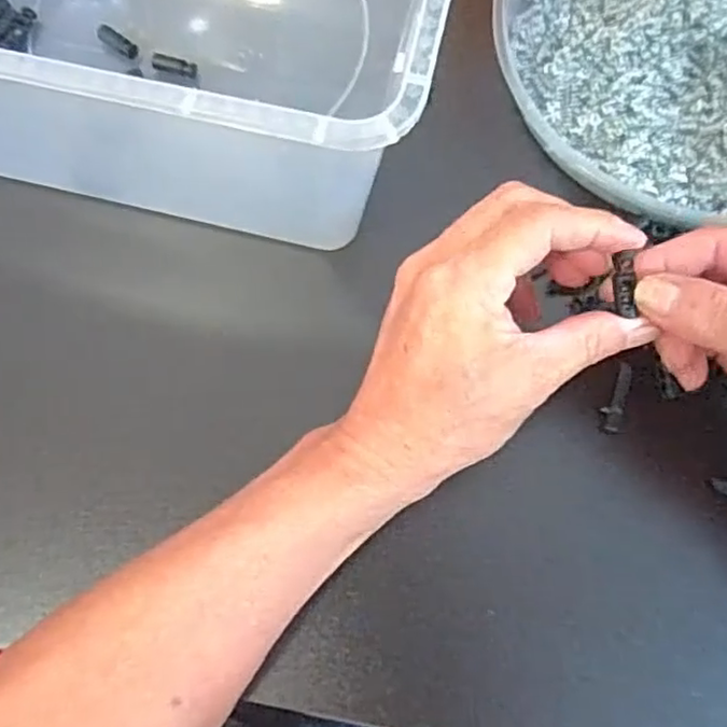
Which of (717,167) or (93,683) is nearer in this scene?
(93,683)

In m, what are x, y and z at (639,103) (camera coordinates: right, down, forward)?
(0.144, -0.136, 0.354)

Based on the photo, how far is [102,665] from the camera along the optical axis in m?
0.249

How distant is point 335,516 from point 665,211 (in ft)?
0.743

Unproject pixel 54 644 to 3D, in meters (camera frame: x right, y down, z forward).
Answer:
(-0.114, 0.103, 0.251)

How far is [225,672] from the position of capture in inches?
10.29

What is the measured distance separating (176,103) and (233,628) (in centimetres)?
18.9

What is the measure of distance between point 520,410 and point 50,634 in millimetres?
197

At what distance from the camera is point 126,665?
0.822ft

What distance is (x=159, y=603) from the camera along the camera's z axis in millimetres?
256

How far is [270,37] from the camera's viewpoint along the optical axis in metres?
0.397

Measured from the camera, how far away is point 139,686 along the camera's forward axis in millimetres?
250

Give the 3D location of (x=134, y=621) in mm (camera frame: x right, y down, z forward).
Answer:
(-85, 95, 254)

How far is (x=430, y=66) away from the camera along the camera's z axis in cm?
22.0

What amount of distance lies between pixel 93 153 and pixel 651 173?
286 mm

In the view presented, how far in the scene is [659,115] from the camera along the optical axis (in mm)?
350

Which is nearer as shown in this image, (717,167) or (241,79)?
(717,167)

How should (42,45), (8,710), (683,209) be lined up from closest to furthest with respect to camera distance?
(8,710)
(683,209)
(42,45)

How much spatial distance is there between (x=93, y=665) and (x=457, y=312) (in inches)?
7.23

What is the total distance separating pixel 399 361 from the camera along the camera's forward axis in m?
0.266

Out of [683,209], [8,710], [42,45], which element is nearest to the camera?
[8,710]

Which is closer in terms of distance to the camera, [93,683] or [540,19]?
[93,683]
